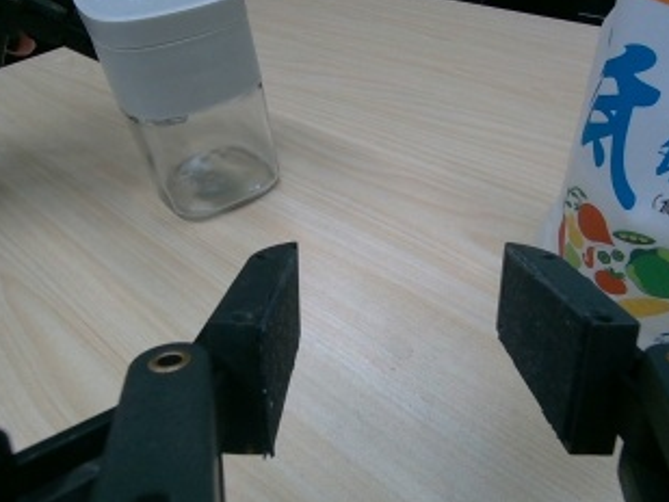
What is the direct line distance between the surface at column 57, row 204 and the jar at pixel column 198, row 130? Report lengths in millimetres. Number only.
113
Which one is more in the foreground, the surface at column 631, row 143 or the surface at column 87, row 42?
surface at column 631, row 143
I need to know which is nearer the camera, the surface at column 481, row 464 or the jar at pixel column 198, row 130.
surface at column 481, row 464
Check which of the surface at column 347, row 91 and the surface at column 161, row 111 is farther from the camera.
surface at column 347, row 91
